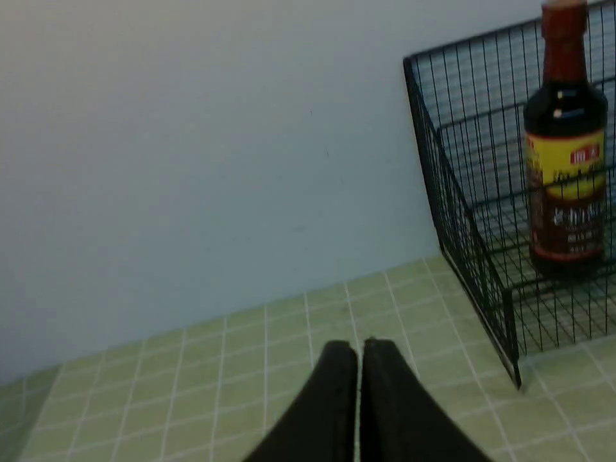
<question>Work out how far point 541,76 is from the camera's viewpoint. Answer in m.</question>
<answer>0.577m</answer>
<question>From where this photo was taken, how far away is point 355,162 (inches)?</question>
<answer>23.7in</answer>
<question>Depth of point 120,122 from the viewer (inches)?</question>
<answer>22.0in</answer>
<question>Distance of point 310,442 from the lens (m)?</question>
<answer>0.078m</answer>
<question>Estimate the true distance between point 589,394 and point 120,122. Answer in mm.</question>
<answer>476mm</answer>
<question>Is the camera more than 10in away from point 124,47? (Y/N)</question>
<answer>Y</answer>
